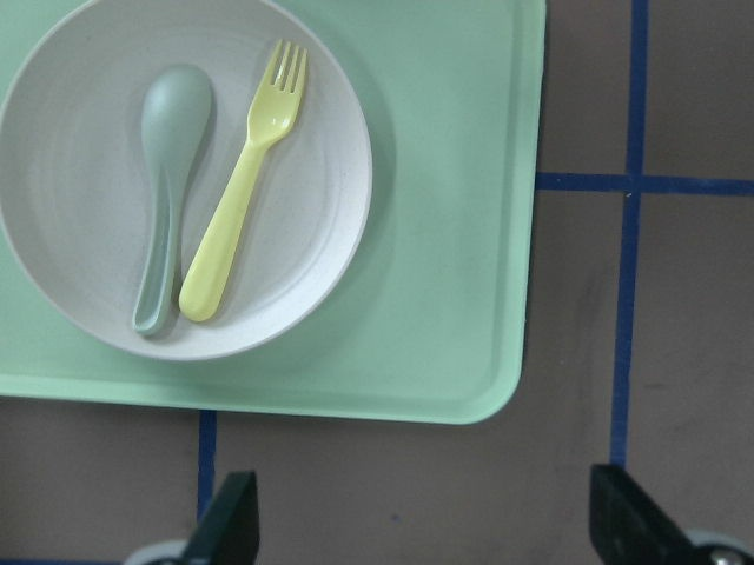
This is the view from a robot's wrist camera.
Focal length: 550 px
**If a crop mistakenly cut the part of the plate at (74,183) out of the photo, which half was kept, right or left?**
right

**Pushing the plate at (74,183) leftward: does that bring it nearer the image centre?**
no

